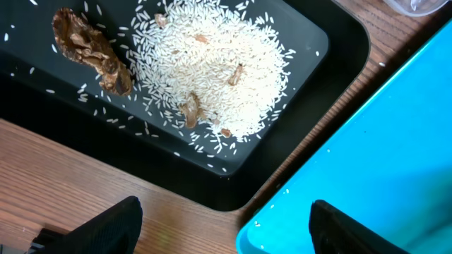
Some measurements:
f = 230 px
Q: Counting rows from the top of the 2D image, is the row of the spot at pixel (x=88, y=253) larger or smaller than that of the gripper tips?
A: Larger
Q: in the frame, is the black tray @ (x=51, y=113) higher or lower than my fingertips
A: Higher
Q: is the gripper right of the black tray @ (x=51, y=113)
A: Yes
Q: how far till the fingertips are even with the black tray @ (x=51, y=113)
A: Approx. 4.2 in
